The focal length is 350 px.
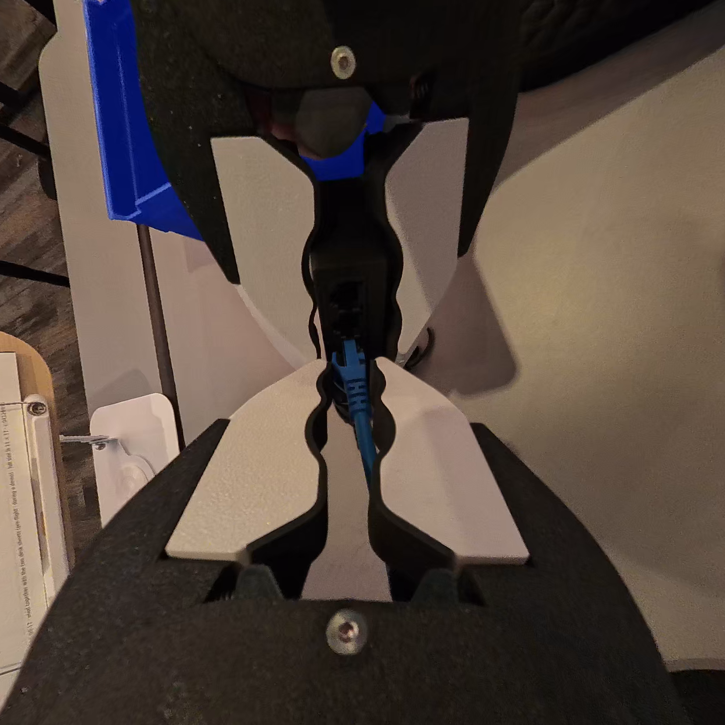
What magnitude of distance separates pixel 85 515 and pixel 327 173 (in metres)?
2.075

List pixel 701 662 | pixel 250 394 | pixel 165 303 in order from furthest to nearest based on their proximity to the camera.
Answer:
1. pixel 165 303
2. pixel 250 394
3. pixel 701 662

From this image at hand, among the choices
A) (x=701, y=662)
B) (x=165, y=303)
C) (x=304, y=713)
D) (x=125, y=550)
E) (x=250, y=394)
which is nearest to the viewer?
(x=304, y=713)

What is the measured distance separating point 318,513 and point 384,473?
0.018m

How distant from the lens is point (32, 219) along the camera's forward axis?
6.029ft

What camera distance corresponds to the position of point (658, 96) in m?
0.251

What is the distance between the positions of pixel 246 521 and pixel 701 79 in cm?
36.2

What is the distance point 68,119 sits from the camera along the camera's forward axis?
0.524 metres

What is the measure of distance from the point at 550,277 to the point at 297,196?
22.6 centimetres

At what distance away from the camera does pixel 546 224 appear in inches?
10.73

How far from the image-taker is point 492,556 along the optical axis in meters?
0.062

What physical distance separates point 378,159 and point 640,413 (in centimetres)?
24.4

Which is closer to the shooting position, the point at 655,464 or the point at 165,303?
the point at 655,464

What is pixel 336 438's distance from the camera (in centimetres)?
32.9

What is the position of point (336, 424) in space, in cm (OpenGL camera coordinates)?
(-2.6, -6.0, -33.0)

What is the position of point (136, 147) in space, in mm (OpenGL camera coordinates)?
(-217, 203, -344)

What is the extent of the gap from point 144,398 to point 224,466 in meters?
0.426

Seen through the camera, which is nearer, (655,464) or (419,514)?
(419,514)

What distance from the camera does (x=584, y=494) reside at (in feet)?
0.823

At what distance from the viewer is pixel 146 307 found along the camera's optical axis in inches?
17.33

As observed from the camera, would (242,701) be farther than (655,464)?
No

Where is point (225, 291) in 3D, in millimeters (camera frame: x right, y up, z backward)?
(-152, 76, -390)

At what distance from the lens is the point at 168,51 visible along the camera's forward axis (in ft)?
0.275
